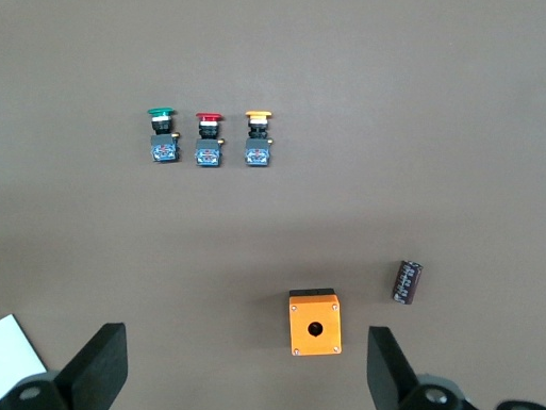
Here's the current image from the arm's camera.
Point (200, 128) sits 60.9 cm from the camera.
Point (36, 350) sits 68.7 cm from the camera.
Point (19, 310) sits 67.9 cm from the camera.
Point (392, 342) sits 13.3 cm from the camera.
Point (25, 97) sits 63.3 cm from the camera.
